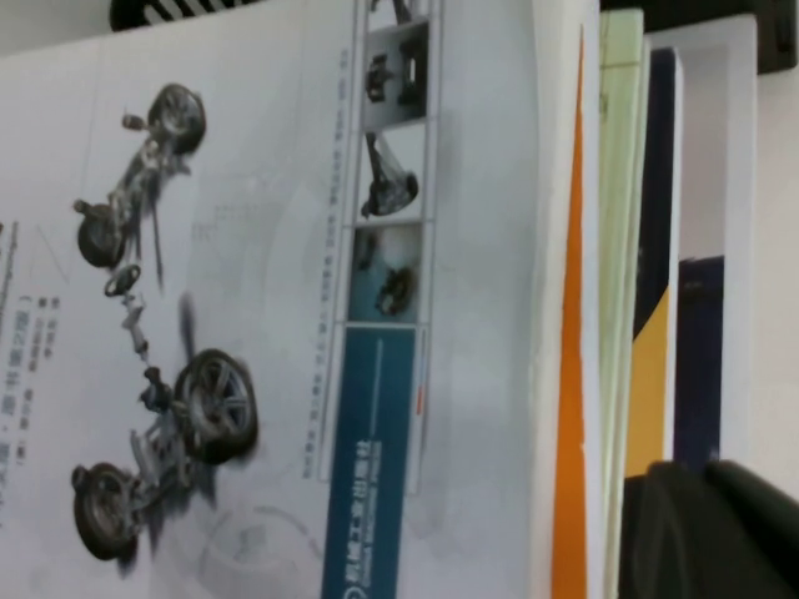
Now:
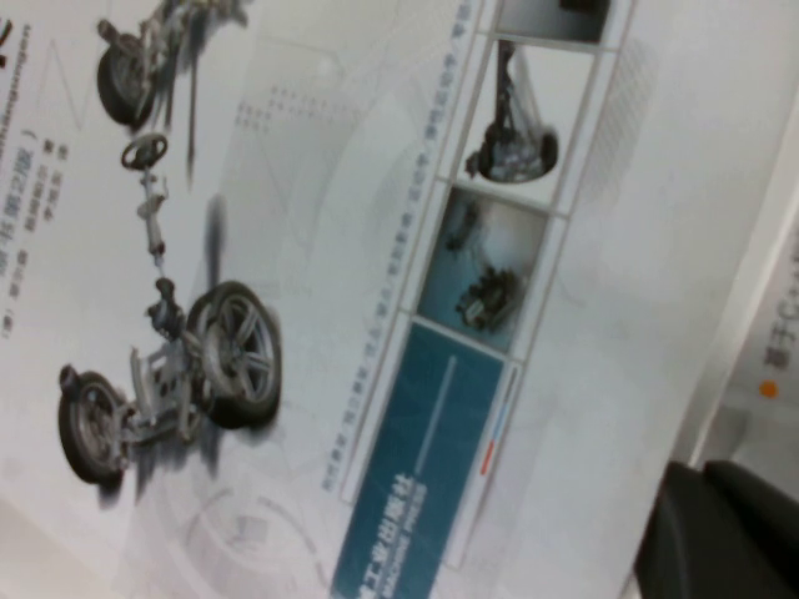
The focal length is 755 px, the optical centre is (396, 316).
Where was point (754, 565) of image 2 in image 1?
on the gripper
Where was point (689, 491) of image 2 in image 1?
on the gripper
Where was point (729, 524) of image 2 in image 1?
on the gripper
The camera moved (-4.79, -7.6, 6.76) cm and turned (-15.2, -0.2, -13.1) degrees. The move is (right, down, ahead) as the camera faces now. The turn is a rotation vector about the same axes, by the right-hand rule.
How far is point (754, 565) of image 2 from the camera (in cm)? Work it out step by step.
In image 1: it moves with the camera, so can't triangulate
Depth by eye ≈ 8.5 cm
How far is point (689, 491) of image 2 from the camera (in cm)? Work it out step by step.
In image 1: it moves with the camera, so can't triangulate
Depth by eye ≈ 10.3 cm
